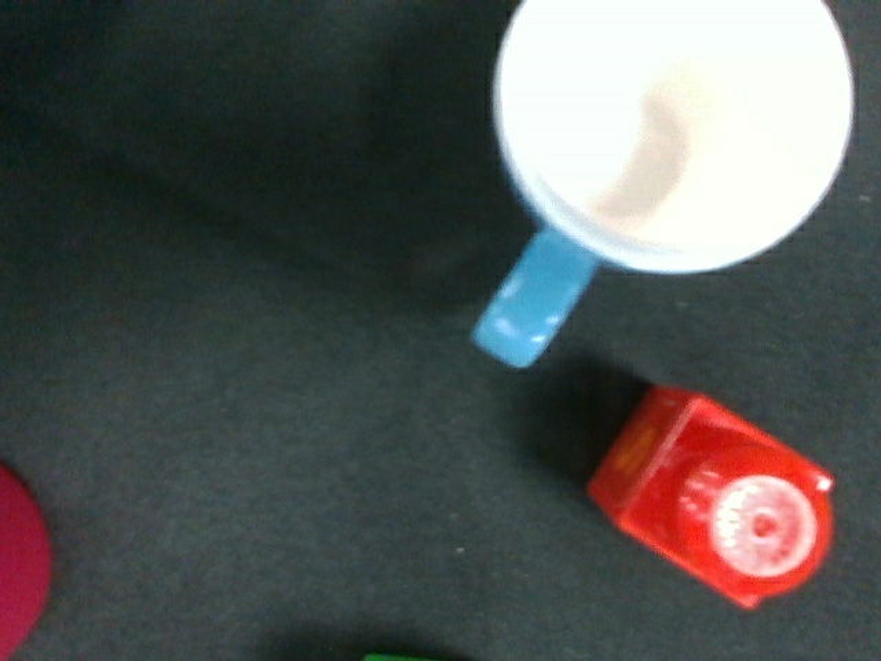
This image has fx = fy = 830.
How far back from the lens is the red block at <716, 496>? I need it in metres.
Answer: 0.15 m.
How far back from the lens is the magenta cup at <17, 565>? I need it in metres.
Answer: 0.19 m.
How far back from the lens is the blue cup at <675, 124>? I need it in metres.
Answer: 0.20 m.
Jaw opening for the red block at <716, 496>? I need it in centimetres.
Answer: 3 cm.
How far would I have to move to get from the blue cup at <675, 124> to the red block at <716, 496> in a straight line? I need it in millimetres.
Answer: 90 mm.
